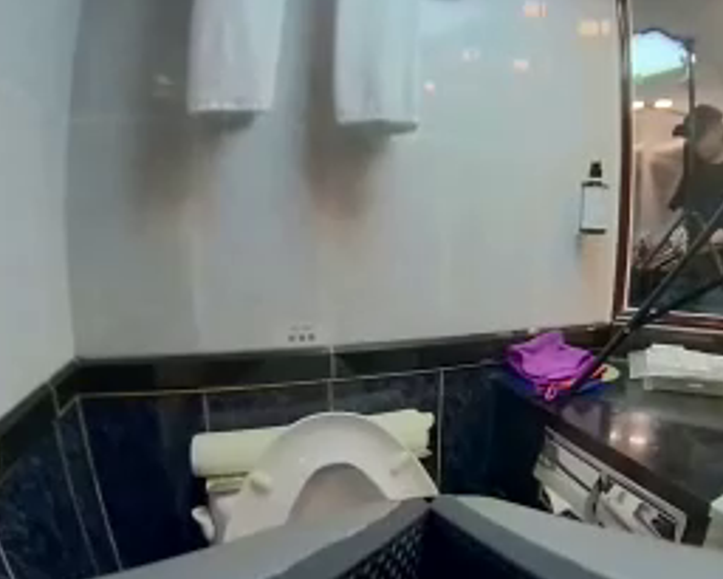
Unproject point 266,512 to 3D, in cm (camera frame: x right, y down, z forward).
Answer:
(-14.5, 32.7, 59.4)

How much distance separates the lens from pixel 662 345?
0.81 meters

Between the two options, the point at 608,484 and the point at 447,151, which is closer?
the point at 608,484

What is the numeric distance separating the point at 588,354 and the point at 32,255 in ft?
3.29

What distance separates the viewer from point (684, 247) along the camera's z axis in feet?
2.93

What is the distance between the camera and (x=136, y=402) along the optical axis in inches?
28.81

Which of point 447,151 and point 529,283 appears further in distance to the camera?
point 529,283

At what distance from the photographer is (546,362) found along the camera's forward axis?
0.83 m

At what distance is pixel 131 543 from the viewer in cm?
76.0

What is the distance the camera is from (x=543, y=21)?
81.1cm

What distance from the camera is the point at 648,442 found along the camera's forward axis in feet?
1.82

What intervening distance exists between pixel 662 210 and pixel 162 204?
44.67 inches

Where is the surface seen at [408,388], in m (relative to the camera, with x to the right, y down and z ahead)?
(0.092, 0.201, 0.851)

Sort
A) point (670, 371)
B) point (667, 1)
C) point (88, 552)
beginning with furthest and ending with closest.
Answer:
point (667, 1) > point (670, 371) > point (88, 552)

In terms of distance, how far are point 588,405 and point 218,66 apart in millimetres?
858

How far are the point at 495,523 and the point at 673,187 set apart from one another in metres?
1.20

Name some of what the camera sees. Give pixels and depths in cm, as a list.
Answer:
- raised seat (331,470): 61.9 cm

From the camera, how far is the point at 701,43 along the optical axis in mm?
902
